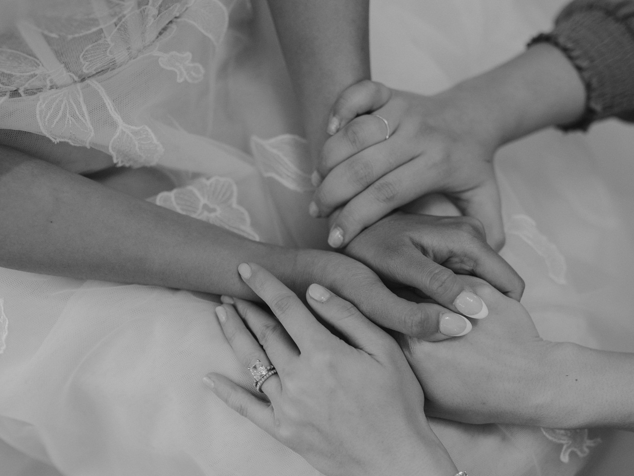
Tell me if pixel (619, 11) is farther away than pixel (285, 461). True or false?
True
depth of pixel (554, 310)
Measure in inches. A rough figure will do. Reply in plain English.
It's about 28 inches away.
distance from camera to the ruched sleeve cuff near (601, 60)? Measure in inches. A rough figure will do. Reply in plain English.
Estimated at 31 inches.
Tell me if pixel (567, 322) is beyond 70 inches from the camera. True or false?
False
